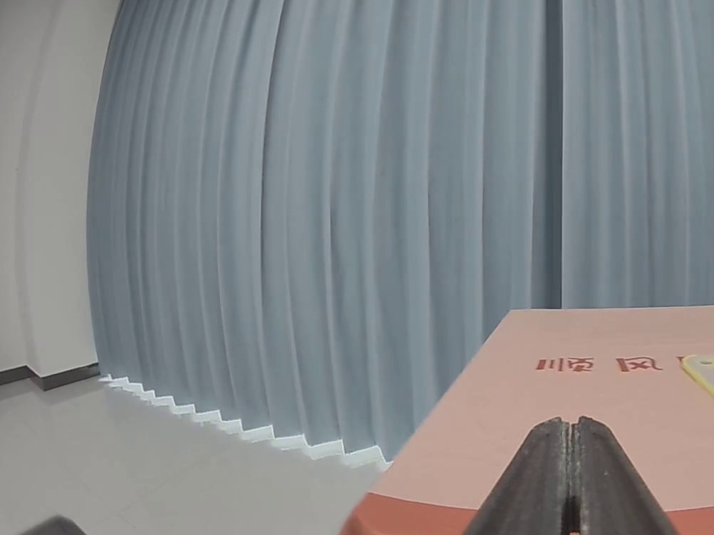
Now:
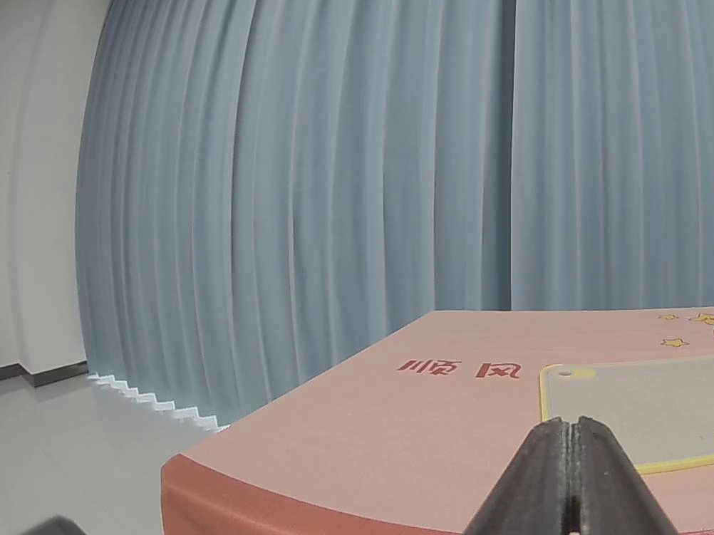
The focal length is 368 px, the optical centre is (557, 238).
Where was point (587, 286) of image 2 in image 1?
[635, 285]
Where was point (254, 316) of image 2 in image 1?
[285, 318]
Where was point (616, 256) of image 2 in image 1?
[662, 254]
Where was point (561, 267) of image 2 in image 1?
[609, 266]
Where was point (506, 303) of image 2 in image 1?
[556, 302]
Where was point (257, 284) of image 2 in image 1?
[289, 285]
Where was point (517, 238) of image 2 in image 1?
[568, 237]
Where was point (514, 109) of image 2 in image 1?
[563, 109]
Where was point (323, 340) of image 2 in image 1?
[359, 341]
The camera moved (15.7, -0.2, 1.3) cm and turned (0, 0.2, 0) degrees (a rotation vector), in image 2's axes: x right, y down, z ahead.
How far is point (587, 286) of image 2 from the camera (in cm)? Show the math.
Match in image 1: (635, 285)
Lens distortion: small
Without the rotation = (635, 285) rotated by (0, -0.2, 0) degrees = (634, 285)
Disparity in x = 634 - 587 = 47 px
Pixels from centre = 634 - 557 = 77 px
Depth = (focal length * move right - pixels from centre * move ahead) / disparity = (368 * 15.7 - 77 * 1.3) / 47 = (5777.6 - 100.1) / 47 = 5677.5 / 47 = 120.8 cm
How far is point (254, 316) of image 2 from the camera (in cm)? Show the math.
Match in image 1: (285, 318)
Lens distortion: too large to triangulate
Depth: about 126.3 cm
